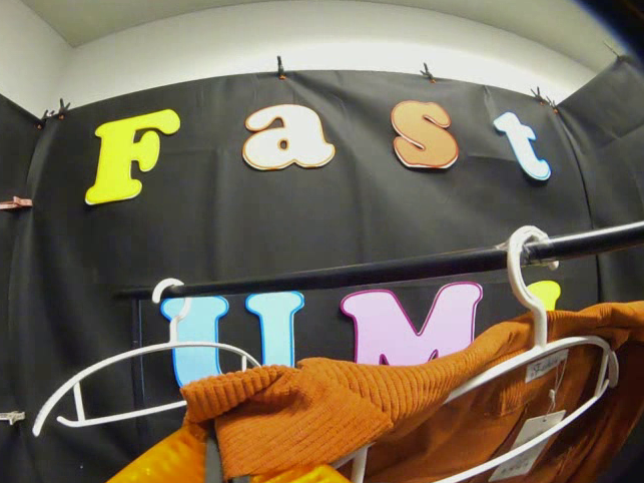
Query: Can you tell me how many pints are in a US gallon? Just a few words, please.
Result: 8 pints
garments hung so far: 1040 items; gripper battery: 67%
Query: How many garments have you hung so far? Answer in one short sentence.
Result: I have hung 1040 garments so far.
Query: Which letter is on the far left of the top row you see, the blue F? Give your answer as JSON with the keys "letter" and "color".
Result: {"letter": "F", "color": "yellow"}
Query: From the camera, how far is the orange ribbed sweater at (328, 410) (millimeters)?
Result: 107
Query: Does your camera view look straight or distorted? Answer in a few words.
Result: Distorted, with a wide-angle curve
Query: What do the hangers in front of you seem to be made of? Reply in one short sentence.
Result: The hangers seem to be made of plastic.
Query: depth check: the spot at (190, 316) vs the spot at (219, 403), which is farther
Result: spot at (190, 316)
